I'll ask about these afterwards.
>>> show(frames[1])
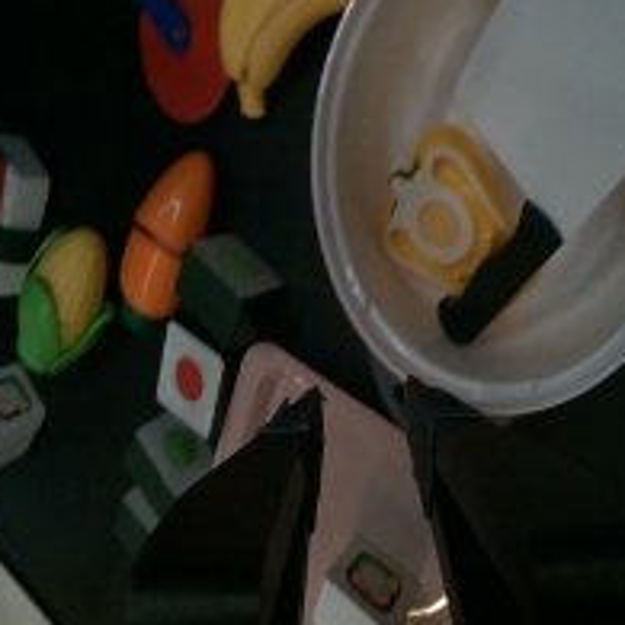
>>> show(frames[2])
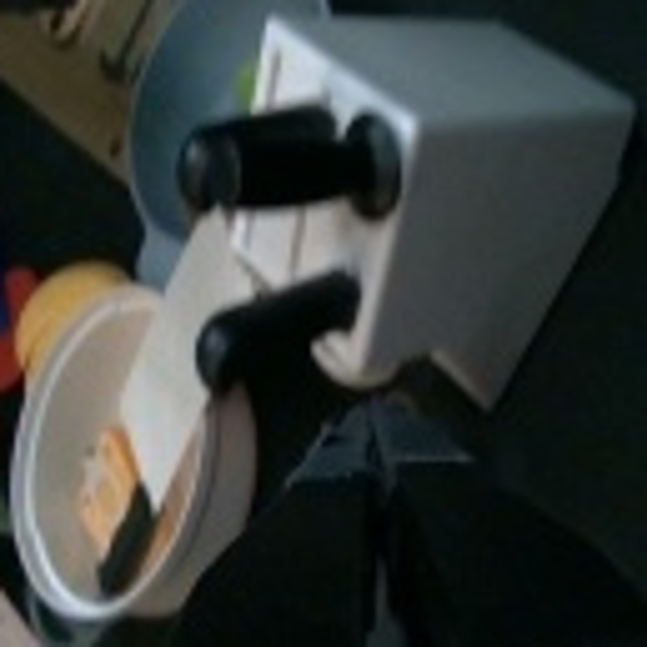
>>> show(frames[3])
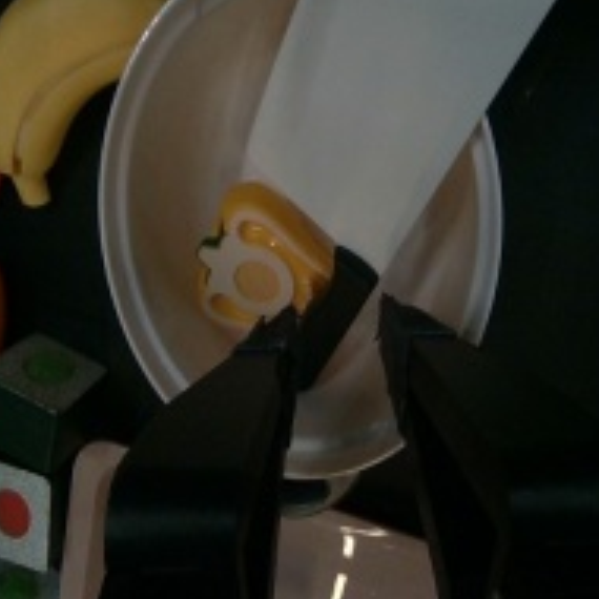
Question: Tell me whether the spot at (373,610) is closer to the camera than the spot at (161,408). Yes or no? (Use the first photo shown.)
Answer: Yes

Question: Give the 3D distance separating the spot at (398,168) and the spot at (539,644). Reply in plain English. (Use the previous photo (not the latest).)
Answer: It comes to 6.1 in.

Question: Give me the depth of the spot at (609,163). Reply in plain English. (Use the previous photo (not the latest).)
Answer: I'd say 11.7 in.

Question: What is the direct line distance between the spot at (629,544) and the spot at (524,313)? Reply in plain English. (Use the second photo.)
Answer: Close to 2.9 in.

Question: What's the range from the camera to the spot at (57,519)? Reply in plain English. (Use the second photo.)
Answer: The camera is 15.5 in from the spot at (57,519).

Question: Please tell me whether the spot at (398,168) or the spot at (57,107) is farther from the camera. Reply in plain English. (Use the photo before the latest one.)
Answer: Probably the spot at (57,107).

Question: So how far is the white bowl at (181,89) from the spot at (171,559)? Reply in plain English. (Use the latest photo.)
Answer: My estimate is 4.5 in.

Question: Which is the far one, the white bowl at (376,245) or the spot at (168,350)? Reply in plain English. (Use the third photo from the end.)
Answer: That's the spot at (168,350).

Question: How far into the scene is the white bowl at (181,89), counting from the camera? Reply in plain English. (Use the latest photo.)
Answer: Maybe 6.0 in.

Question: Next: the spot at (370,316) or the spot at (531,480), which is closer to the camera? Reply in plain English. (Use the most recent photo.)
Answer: The spot at (531,480) is nearer the lens.

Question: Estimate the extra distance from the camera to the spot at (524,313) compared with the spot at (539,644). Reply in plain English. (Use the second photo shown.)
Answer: Close to 8.9 in.

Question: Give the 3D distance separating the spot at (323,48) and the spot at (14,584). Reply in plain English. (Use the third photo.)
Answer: Looks like 9.5 in.

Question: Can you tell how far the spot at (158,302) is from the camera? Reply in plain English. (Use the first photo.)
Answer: I'd estimate 10.5 in.

